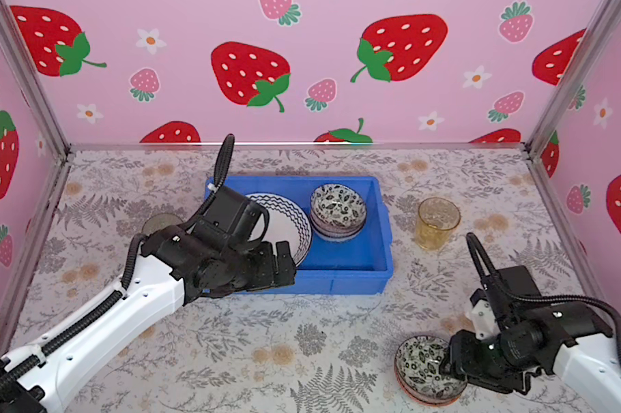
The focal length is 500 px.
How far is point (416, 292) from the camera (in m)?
0.99
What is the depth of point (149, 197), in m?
1.14
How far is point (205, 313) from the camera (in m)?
0.96
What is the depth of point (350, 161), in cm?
122.0
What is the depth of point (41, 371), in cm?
43.6
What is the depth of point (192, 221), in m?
0.63
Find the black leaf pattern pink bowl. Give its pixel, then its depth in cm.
(338, 212), 105.3 cm
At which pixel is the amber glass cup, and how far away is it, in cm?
(438, 211), 100.1 cm
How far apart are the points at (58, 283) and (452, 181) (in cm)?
89.7
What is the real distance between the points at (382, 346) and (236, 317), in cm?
27.8
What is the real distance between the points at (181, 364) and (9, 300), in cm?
40.9
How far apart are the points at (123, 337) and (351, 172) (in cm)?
79.9
